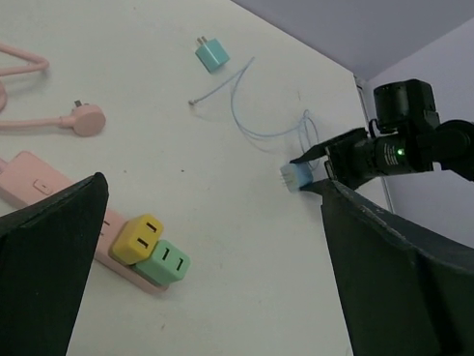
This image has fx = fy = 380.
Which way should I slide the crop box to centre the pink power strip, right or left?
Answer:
left
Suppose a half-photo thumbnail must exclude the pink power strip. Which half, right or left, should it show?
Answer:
right
